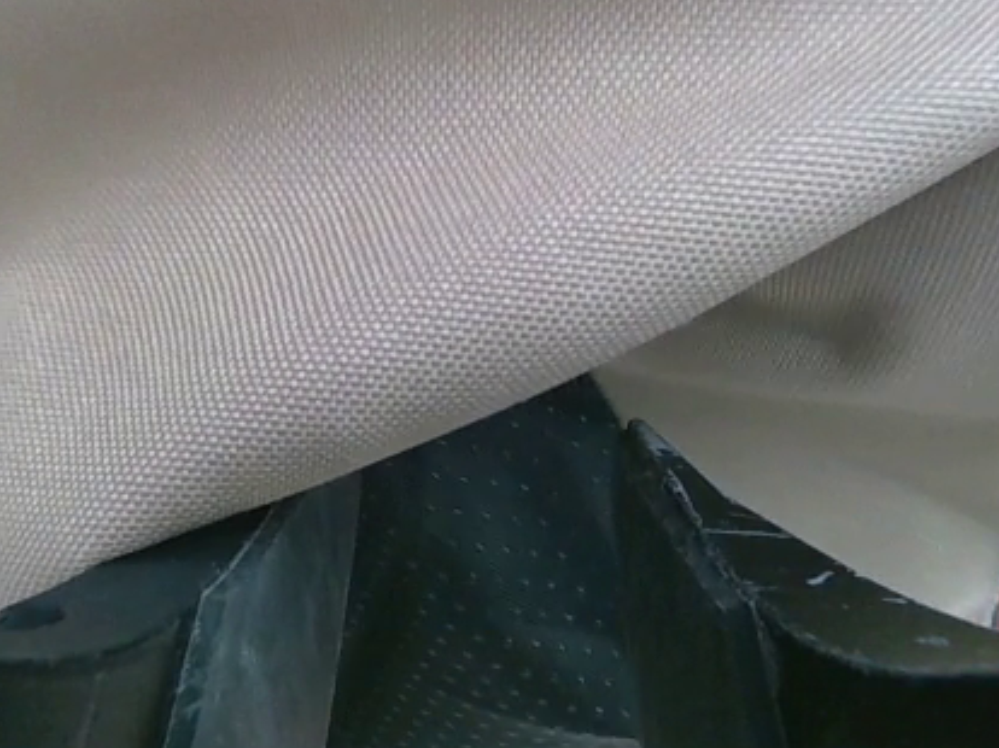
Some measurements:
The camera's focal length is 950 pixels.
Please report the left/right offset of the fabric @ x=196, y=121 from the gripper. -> left: 1.3 inches
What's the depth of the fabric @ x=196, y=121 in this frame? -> ~4.2 inches
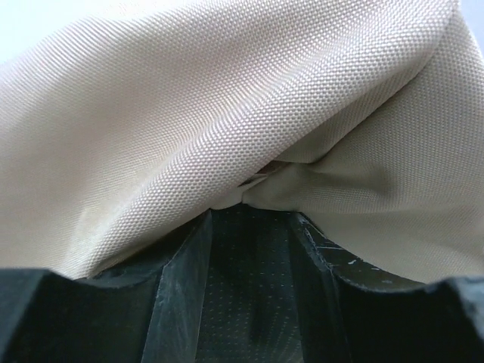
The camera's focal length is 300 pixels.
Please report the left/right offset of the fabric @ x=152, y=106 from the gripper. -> left: 1.4 inches
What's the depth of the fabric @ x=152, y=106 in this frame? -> ~4.4 inches
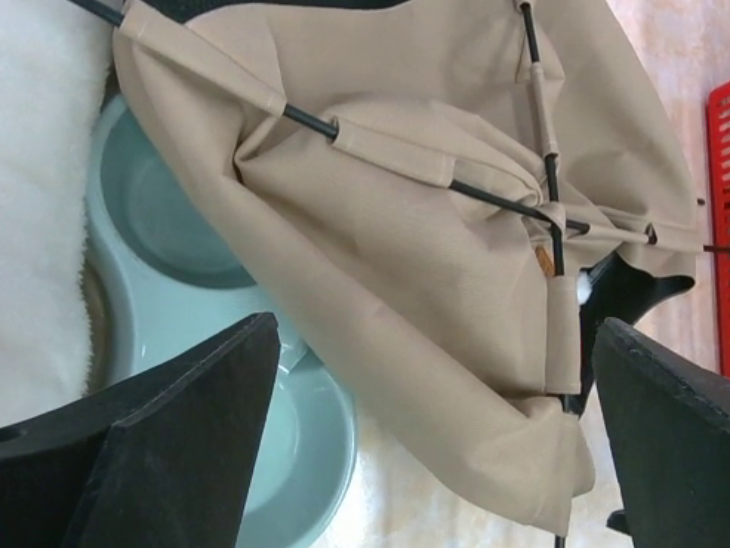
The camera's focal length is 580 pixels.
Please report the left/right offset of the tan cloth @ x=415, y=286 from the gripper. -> left: 0.3 inches
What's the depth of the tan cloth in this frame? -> ~12.1 inches
